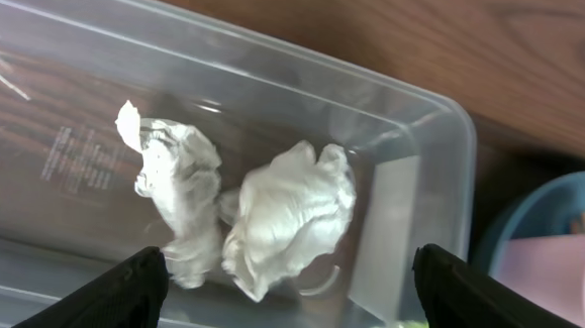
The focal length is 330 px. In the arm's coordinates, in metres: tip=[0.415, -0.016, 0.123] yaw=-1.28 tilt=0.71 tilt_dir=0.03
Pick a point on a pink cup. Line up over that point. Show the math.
Pink cup: pixel (554, 267)
Spot straight below the gripper: (250, 242)
Offset right in the image ≈ 0.162 m
Offset up in the image ≈ -0.013 m
Image right, in the arm's axes = (cos(yaw), sin(yaw)) = (cos(-1.28), sin(-1.28)) = (0.287, -0.958)
Image up, in the arm's axes = (-sin(yaw), cos(yaw)) = (0.958, 0.287)
Move = offset right × image right + offset up × image up = 0.162 × (0.287, -0.958) + (-0.013) × (0.958, 0.287) = (0.034, -0.159) m
Goal = tip + move = (0.415, -0.016) + (0.034, -0.159) = (0.449, -0.175) m
Length of the move = √(0.034² + (-0.159)²) = 0.163 m
Already lined up (within 0.02 m)? 0.163 ≥ 0.02, so no
